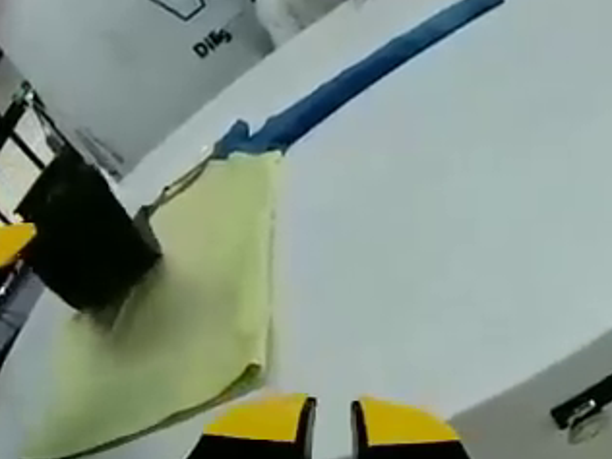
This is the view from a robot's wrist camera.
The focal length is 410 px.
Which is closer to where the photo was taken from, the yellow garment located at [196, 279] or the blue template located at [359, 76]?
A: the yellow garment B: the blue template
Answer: A
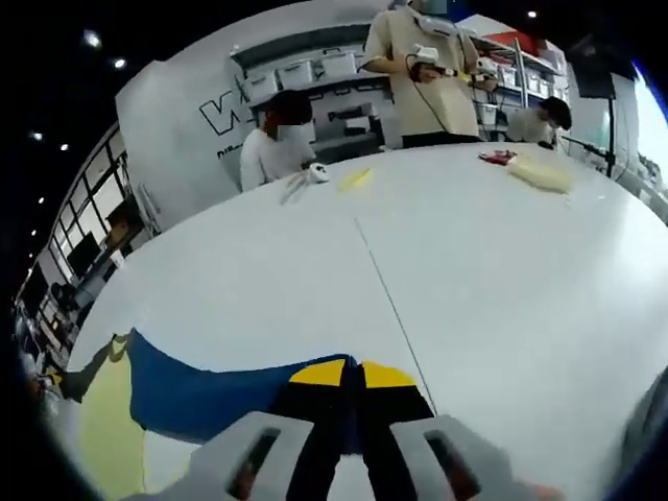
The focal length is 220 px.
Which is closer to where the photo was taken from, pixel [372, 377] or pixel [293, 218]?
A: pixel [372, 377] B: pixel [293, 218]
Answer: A
